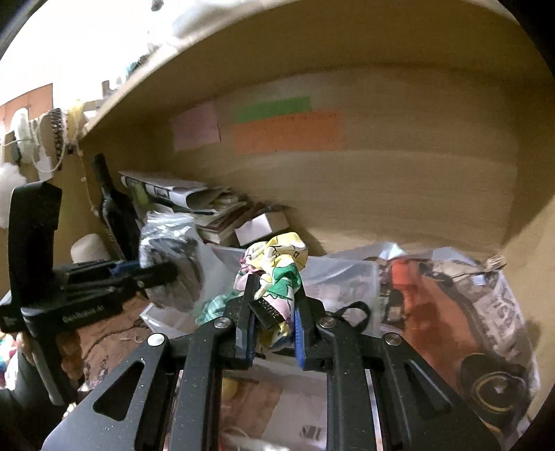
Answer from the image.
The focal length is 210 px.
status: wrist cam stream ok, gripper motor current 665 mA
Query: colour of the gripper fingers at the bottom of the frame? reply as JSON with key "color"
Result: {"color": "black"}
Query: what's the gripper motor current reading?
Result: 665 mA
Query: I need to know: is the bin at pixel [347, 277] over 20 inches from the camera?
Result: No
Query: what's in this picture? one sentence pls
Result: A black gripper is reaching toward a white open container holding a bunched-up patterned cloth and other items, in a cluttered wooden space with papers and a dark bottle to the left.
Query: Camera-to-wooden shelf at pixel [312, 52] range? (Unit: inches)
Result: Somewhere near 6.6 inches.
